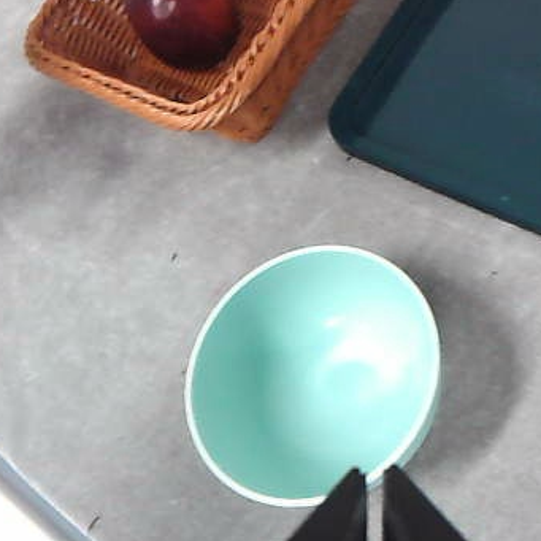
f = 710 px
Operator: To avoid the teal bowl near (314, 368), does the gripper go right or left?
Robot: Right.
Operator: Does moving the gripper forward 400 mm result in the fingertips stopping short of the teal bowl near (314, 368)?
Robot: No.
